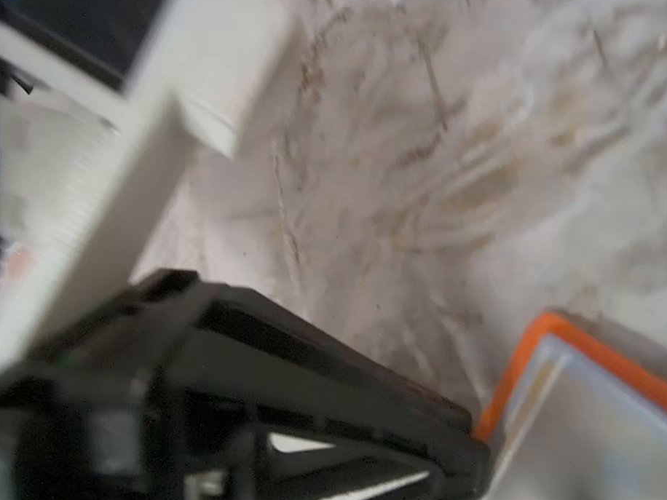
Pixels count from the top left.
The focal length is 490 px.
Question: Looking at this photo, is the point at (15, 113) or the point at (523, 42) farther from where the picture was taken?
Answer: The point at (523, 42)

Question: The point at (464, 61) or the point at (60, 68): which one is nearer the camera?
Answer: The point at (60, 68)

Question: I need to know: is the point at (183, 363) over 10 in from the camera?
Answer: No

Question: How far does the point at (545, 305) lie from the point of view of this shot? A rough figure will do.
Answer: 5 in

